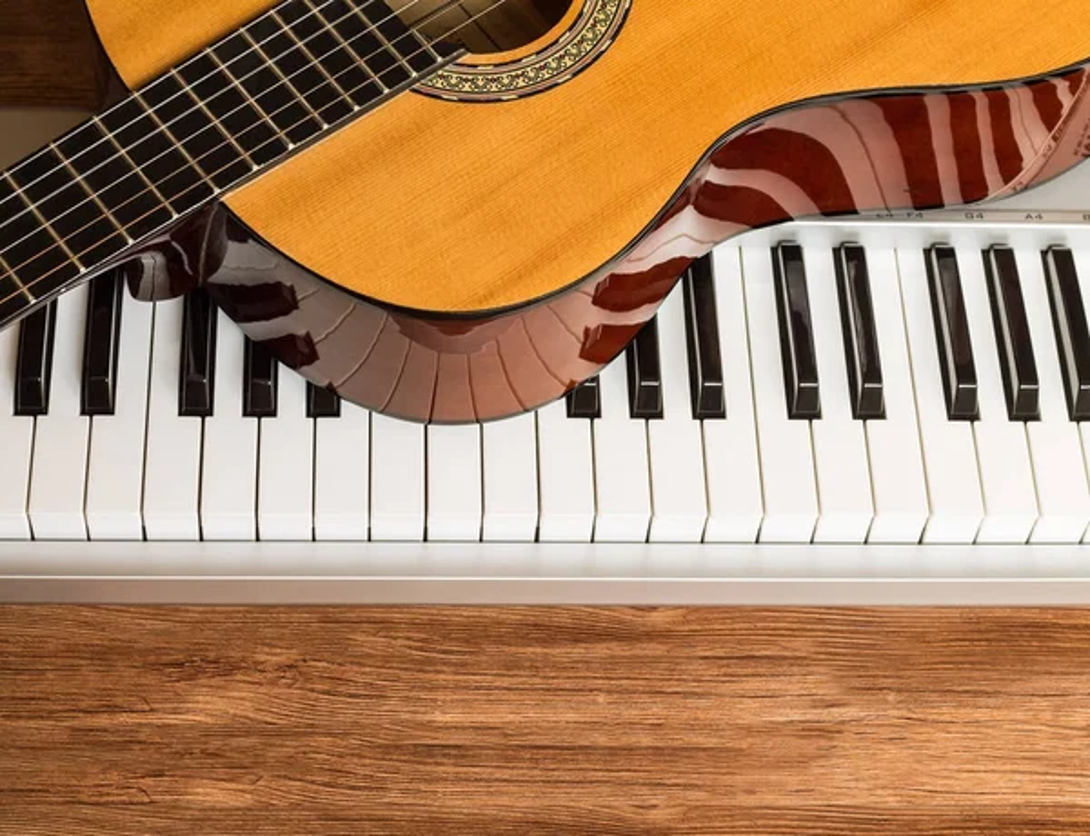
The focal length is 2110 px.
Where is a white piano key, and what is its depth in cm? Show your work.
Location: (774, 418)
Endpoints: (753, 248), (796, 542)
Apparent size = sqrt((796 - 753)**2 + (542 - 248)**2) = 297 px
Physical size ~ 13.1 cm
Depth = focal length * physical size / apparent size = 2110 * 13.1 / 297 = 93.1 cm
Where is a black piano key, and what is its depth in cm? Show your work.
Location: (796, 333)
Endpoints: (787, 244), (805, 420)
Apparent size = sqrt((805 - 787)**2 + (420 - 244)**2) = 177 px
Physical size ~ 7.9 cm
Depth = focal length * physical size / apparent size = 2110 * 7.9 / 177 = 94.2 cm
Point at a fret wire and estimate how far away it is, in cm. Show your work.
Location: (91, 193)
Endpoints: (49, 144), (131, 242)
Apparent size = sqrt((131 - 49)**2 + (242 - 144)**2) = 128 px
Physical size ~ 5.0 cm
Depth = focal length * physical size / apparent size = 2110 * 5.0 / 128 = 82.4 cm
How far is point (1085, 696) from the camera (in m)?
0.936
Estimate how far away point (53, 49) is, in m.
0.971
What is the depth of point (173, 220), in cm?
81.7
